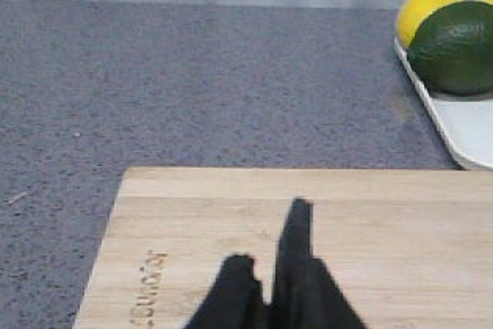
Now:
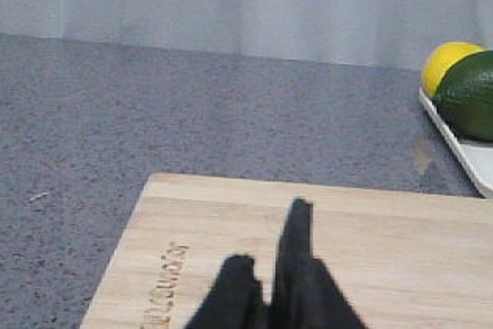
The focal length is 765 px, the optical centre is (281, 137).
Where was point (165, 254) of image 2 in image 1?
[143, 265]
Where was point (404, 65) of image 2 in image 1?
[379, 4]
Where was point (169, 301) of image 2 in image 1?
[149, 321]
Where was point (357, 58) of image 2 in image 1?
[332, 1]
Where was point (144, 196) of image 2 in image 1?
[121, 196]
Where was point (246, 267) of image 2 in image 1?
on the gripper
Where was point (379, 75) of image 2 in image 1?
[355, 20]
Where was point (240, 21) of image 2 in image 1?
out of view
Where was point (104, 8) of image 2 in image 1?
out of view
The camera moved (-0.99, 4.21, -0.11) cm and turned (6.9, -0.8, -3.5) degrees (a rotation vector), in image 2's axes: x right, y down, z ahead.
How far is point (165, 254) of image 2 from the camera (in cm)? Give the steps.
Match in image 1: (143, 265)
Lens distortion: small
Corrected for the turn = (143, 265) rotated by (-6.9, 0.8, 3.5) degrees = (140, 353)
Parallax in y = 353 - 254 = 99 px
Pixels from centre = 353 - 137 = 216 px
Depth = (focal length * move down - pixels from centre * move ahead) / parallax = (765 * 4.21 - 216 * (-0.11)) / 99 = (3220.65 - (-23.76)) / 99 = 3244.41 / 99 = 32.8 cm
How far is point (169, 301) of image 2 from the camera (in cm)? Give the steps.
Match in image 1: (149, 321)
Lens distortion: small
Corrected for the turn = (149, 321) rotated by (-6.9, 0.8, 3.5) degrees = (141, 413)
Parallax in y = 413 - 301 = 112 px
Pixels from centre = 413 - 137 = 276 px
Depth = (focal length * move down - pixels from centre * move ahead) / parallax = (765 * 4.21 - 276 * (-0.11)) / 112 = (3220.65 - (-30.36)) / 112 = 3251.01 / 112 = 29.0 cm
